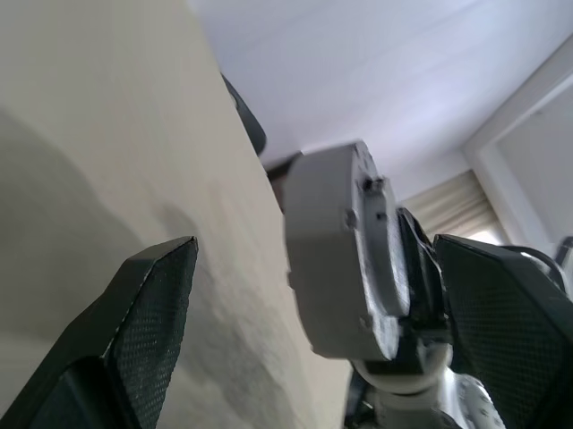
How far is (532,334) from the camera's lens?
0.208 feet

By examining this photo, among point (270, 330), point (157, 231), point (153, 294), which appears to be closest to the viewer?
point (153, 294)

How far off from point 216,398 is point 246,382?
0.162 feet

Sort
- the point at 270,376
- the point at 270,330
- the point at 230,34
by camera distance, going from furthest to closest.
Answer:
the point at 230,34 → the point at 270,330 → the point at 270,376

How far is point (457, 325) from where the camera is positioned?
95 mm

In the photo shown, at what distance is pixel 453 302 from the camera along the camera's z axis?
0.097m

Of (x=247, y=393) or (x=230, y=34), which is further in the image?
(x=230, y=34)

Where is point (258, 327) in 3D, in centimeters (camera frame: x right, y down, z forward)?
(-2.2, 10.3, 31.8)

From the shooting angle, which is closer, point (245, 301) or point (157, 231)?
point (157, 231)

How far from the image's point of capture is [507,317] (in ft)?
0.230

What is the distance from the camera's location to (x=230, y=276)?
0.310 meters

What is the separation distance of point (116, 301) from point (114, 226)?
0.137 m

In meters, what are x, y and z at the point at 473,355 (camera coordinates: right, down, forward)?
(0.046, 0.035, 0.085)

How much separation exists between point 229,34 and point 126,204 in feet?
2.696

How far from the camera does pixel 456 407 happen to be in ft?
0.831

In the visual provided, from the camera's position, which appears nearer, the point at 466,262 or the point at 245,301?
the point at 466,262

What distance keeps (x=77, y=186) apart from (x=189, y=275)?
11.1 centimetres

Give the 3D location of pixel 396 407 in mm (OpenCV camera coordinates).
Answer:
(82, 140, 251)

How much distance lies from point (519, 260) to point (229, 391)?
0.205 meters

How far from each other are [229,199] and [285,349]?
6.97 inches

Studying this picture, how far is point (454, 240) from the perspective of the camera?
97mm

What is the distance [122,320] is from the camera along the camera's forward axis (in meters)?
0.061

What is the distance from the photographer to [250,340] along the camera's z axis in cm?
29.2
